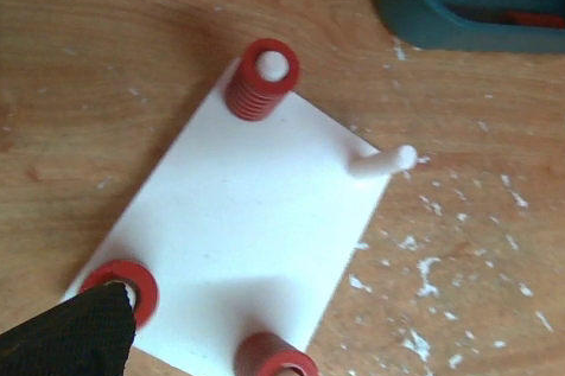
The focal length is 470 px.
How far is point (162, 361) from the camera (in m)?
0.237
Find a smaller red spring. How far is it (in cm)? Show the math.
Location: (252, 97)
Opposite edges: (239, 65), (284, 95)
Apparent span = √((284 − 239)² + (95 − 65)²) = 54 px
Actual span ≈ 2.5 cm
Distance = focal length × actual span ÷ apparent span = 470 × 2.5 ÷ 54 = 21.8 cm
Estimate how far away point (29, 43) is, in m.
0.244
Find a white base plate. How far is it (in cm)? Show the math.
Location: (247, 222)
Opposite edges: (159, 357), (329, 118)
Apparent span = √((329 − 159)² + (357 − 118)²) = 293 px
Actual span ≈ 15.8 cm
Distance = focal length × actual span ÷ apparent span = 470 × 15.8 ÷ 293 = 25.3 cm
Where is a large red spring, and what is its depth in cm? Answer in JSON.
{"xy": [271, 368], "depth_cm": 19.3}
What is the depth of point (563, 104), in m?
0.394
